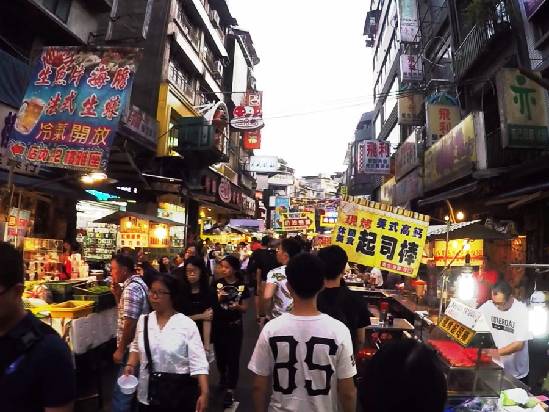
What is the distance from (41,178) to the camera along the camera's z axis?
11773 mm

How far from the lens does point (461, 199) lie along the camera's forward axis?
13.6 m

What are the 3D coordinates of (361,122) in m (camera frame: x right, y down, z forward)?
(11.59, -11.07, 53.86)

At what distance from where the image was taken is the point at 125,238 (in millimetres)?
13844

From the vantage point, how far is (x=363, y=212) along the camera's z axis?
266 inches

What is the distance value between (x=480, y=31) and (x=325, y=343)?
47.6 feet

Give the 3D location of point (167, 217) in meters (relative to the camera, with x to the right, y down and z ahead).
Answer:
(-5.34, 0.58, 20.03)

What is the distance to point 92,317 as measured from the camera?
5.91 meters

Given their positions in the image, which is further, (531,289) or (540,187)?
(531,289)

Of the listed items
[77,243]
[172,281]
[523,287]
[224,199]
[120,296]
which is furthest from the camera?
[224,199]

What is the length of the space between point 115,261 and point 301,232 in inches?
1101

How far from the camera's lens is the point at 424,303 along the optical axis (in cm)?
1025

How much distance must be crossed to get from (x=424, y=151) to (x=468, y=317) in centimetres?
1383

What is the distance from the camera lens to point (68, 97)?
721cm

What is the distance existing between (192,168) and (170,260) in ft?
16.1

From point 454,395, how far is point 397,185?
61.8 ft

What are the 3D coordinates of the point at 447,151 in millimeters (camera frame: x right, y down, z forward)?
(5919, -1858, 13845)

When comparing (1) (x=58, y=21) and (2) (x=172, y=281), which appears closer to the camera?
(2) (x=172, y=281)

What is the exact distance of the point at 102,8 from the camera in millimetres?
14249

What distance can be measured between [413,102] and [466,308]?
1850cm

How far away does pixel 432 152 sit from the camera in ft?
51.0

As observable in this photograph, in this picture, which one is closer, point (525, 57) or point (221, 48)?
point (525, 57)

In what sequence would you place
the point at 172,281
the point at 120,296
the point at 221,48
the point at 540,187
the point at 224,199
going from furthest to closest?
the point at 221,48
the point at 224,199
the point at 540,187
the point at 120,296
the point at 172,281
